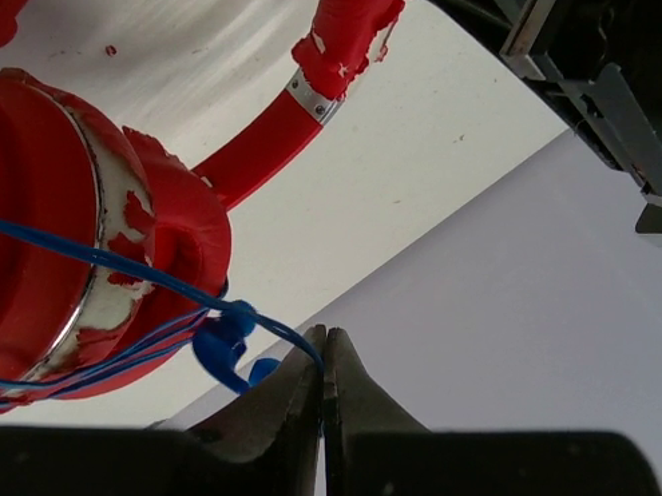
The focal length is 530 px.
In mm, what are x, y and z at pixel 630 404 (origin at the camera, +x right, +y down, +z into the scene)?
(349, 182, 585)

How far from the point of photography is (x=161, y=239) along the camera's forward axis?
176 millimetres

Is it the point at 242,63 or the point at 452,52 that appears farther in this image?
the point at 452,52

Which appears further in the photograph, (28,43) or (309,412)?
(28,43)

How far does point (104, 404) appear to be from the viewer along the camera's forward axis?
22.16 inches

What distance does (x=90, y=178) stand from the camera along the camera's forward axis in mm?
111

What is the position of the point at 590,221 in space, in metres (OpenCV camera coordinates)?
(0.318, -0.033, 0.632)

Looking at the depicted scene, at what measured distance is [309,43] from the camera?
20.7cm

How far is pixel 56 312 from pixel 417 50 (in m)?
0.280

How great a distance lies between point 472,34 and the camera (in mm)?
157

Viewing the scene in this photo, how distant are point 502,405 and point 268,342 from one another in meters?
0.320

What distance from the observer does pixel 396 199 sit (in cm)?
52.6

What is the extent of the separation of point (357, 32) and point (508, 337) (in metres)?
0.539

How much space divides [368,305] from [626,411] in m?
0.339

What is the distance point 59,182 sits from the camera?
0.108 meters

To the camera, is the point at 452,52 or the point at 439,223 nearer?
the point at 452,52

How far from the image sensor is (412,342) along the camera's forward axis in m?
0.687

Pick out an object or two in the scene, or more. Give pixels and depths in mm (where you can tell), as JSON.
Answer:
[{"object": "headphones", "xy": [15, 189], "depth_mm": 105}, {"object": "blue plug", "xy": [225, 346]}, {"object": "thin blue cord", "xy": [119, 269]}]
